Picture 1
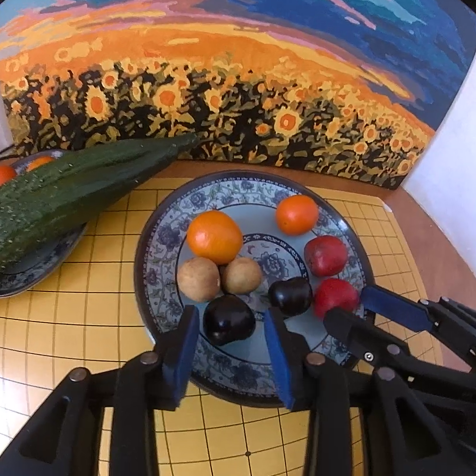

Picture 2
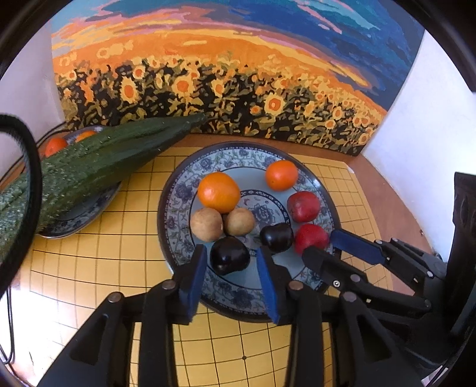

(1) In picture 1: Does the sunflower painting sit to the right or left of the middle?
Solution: right
